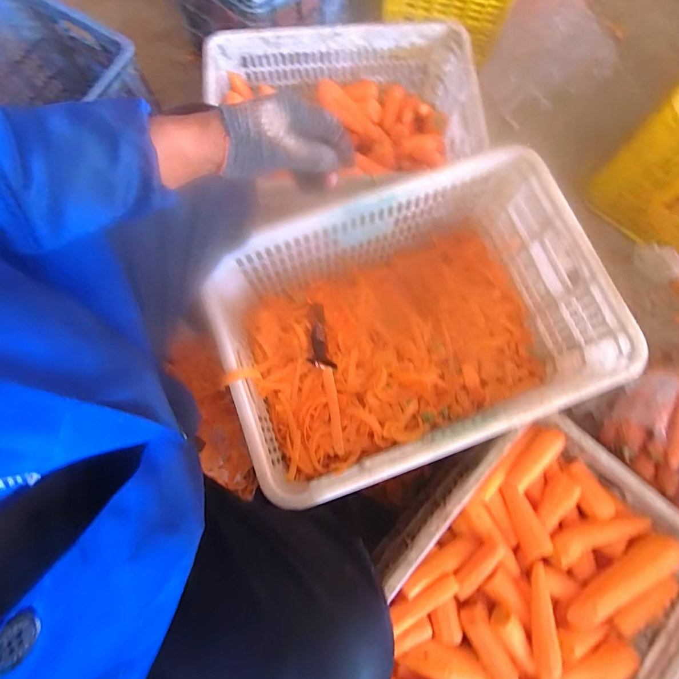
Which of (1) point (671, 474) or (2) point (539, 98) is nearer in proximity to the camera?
(1) point (671, 474)

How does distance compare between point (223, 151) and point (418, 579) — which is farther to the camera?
point (418, 579)

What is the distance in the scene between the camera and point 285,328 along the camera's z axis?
799 millimetres

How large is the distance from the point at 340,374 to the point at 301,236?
0.264 metres

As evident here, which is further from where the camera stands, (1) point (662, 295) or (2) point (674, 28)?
(2) point (674, 28)

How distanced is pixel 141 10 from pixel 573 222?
53.41 inches

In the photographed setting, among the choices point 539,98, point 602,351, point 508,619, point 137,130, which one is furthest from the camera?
point 539,98

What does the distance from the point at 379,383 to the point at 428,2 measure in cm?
95.5

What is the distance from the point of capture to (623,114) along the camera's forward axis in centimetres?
110.2

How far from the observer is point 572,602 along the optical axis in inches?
22.63

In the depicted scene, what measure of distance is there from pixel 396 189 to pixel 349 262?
0.747ft

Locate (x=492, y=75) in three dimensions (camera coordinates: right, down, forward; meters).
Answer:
(0.432, -0.746, 1.086)

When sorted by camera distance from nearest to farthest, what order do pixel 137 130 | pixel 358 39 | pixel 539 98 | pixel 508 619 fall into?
pixel 137 130
pixel 508 619
pixel 358 39
pixel 539 98

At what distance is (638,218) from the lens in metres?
0.942

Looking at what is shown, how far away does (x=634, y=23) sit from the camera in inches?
45.37

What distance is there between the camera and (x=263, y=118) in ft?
1.167

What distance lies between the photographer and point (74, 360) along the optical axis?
0.804 ft

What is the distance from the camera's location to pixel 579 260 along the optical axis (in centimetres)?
64.3

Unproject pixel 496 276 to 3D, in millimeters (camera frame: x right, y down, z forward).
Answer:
(345, -137, 842)

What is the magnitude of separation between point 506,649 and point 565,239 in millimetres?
634

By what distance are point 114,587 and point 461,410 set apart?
2.058 feet

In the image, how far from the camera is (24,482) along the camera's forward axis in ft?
0.636

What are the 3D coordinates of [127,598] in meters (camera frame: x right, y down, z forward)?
(-0.132, 0.161, 0.239)
